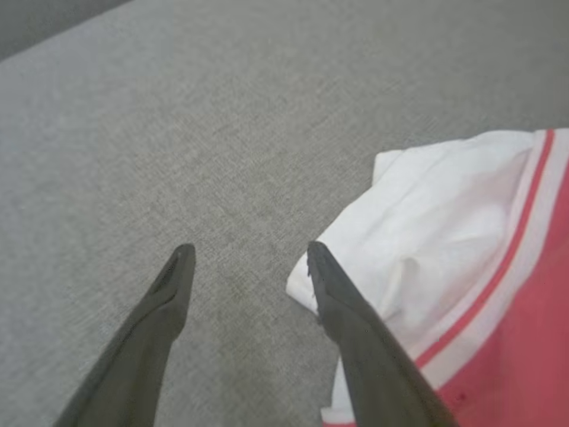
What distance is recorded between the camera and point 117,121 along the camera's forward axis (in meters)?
0.146

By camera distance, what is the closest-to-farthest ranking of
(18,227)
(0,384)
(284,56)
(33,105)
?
(0,384), (18,227), (33,105), (284,56)

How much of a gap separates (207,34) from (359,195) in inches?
5.43

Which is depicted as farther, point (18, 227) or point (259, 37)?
point (259, 37)

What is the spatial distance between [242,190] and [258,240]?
0.087 ft

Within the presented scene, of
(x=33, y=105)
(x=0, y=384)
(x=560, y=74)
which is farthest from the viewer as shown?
(x=560, y=74)

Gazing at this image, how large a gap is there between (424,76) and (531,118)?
79mm

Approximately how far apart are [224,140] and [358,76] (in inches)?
3.76

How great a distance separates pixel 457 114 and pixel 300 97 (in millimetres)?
100

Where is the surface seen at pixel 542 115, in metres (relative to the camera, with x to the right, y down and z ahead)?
(0.175, -0.067, 0.212)

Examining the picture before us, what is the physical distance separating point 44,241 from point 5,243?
0.058 feet

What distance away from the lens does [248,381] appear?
0.379ft

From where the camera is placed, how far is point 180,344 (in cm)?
11.4

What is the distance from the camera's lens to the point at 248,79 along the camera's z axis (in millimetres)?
171

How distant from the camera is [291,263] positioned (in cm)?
13.7

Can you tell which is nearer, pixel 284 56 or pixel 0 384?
pixel 0 384

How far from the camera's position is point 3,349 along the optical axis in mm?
99

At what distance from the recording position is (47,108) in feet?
0.469

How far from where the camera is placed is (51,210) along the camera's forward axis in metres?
0.122

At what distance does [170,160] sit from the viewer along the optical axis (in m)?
0.142

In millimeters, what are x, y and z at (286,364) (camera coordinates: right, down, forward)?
(1, 64, 121)

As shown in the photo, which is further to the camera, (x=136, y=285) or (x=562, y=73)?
(x=562, y=73)

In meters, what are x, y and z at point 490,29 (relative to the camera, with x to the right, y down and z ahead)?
(0.155, -0.139, 0.234)
